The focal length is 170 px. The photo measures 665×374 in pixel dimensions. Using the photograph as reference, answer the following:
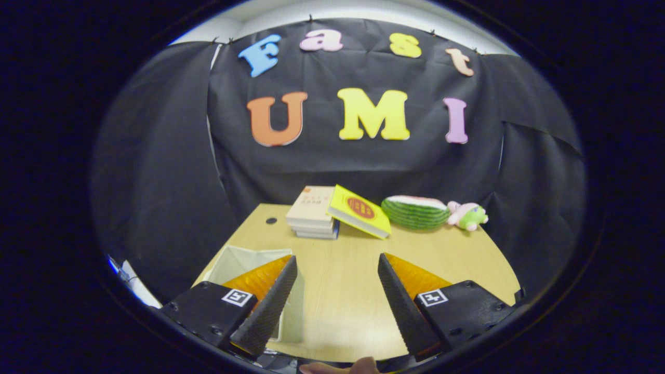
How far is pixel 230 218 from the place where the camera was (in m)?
0.98

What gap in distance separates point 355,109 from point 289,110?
32.7 cm

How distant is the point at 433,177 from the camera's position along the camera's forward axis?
0.86 m

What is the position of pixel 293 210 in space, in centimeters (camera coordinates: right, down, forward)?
(-17.5, 7.4, 63.6)

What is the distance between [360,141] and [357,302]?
30.10 inches

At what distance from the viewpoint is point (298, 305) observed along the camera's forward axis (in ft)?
1.08

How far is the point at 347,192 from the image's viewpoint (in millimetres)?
744

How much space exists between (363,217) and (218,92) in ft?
3.68

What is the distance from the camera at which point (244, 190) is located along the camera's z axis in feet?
3.10

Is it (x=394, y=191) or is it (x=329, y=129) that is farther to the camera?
(x=394, y=191)

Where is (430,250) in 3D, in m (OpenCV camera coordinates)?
(0.341, 0.241, 0.538)

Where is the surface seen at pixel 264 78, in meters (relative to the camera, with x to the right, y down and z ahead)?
(-0.403, -0.715, 0.642)

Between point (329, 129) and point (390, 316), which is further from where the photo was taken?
point (329, 129)

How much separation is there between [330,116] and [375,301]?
861 millimetres

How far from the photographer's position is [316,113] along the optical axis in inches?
29.11

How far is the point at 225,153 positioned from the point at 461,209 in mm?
1328

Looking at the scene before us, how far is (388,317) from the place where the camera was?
0.30 metres

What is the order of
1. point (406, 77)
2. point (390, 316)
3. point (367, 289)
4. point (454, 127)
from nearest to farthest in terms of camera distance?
point (390, 316) < point (367, 289) < point (406, 77) < point (454, 127)

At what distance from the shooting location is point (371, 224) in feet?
1.98

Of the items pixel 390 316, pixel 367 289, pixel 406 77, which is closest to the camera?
pixel 390 316

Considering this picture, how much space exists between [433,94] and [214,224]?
1525 mm

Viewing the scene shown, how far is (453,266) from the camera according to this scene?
0.43 m
